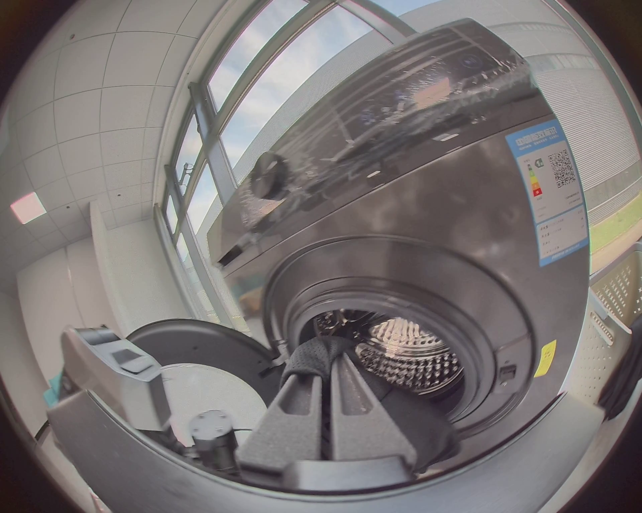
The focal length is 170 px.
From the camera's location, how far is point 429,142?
11.0 centimetres

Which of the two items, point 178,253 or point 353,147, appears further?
point 178,253

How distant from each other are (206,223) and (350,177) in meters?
2.300

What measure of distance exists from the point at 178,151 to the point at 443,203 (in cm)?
332.0

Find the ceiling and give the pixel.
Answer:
(87, 99)

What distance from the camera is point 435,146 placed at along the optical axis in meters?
0.109

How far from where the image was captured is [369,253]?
6.95 inches

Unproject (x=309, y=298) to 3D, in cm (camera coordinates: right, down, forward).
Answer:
(-1.9, 6.3, 25.0)

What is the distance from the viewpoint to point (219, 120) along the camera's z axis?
118.5 centimetres

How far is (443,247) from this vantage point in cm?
13.3

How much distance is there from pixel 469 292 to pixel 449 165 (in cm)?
11.6

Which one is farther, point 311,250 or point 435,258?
point 311,250

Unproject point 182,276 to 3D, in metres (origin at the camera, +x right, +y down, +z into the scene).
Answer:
(-3.049, 0.450, 3.173)

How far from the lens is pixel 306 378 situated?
67mm

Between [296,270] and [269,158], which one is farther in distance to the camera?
[296,270]

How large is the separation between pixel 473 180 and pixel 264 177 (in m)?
0.213

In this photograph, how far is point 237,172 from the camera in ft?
4.356

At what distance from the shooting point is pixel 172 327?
25.3 centimetres
